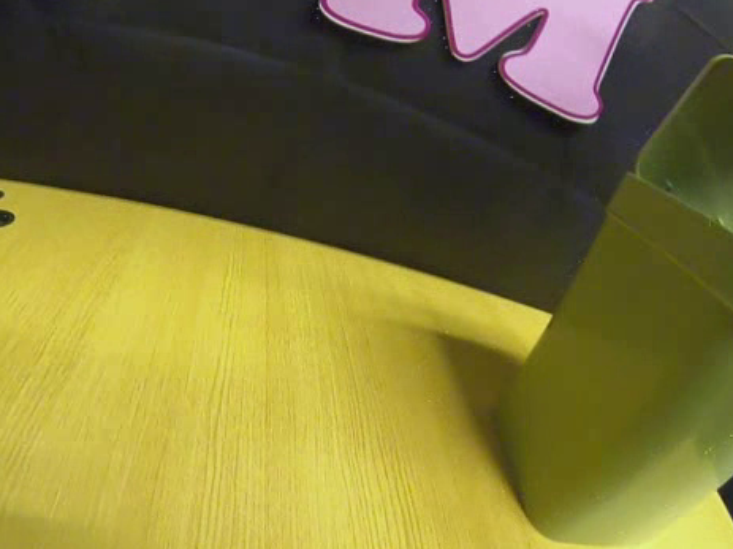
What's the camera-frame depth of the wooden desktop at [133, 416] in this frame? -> Approx. 11.7 inches
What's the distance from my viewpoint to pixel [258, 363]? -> Approx. 16.3 inches
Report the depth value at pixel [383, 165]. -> Approx. 24.1 inches
